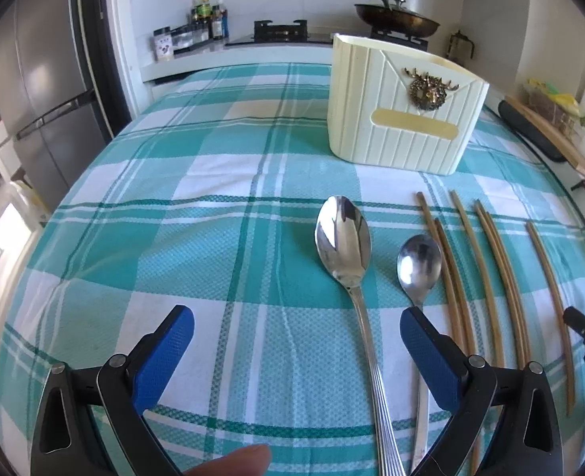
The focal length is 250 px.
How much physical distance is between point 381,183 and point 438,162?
0.08 meters

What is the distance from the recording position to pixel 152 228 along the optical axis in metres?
0.19

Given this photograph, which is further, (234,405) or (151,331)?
(151,331)

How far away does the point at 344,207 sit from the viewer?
0.554 feet

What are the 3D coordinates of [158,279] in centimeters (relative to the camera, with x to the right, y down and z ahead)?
(-9.8, 3.1, 16.0)

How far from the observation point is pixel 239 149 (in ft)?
0.86

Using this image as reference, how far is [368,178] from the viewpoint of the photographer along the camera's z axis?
0.23 m

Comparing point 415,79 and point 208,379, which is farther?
point 415,79

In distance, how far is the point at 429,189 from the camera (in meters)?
0.22

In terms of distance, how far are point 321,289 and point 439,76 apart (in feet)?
0.68

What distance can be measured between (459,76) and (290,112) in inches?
9.42

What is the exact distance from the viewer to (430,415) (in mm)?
102

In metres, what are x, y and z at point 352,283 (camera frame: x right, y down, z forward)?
(0.039, 0.030, 0.157)

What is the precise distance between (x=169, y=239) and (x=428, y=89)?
0.26m

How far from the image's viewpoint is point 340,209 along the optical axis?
0.552 feet

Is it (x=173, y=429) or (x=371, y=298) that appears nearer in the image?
(x=173, y=429)

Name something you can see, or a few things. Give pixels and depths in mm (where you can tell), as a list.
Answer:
- cream utensil holder [401, 106]: 187 mm
- teal checked tablecloth [202, 222]: 194 mm
- large steel spoon [351, 269]: 158 mm
- smaller spoon [417, 269]: 150 mm
- fridge [46, 106]

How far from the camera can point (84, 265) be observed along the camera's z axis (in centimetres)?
16.4
